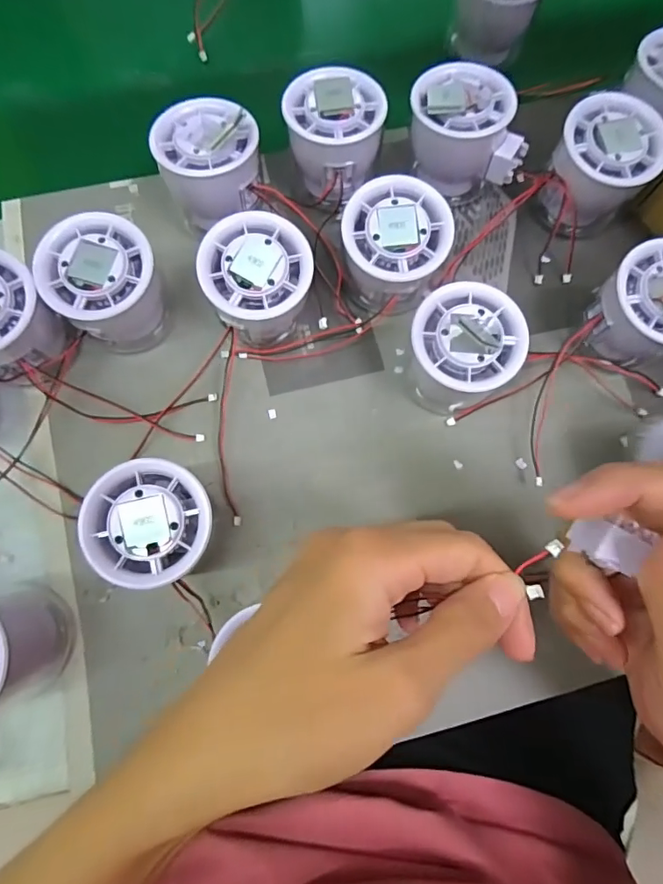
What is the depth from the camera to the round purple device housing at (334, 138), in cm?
29.4
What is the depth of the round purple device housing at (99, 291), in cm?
27.5
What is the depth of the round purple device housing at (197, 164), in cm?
29.2
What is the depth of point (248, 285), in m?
0.252
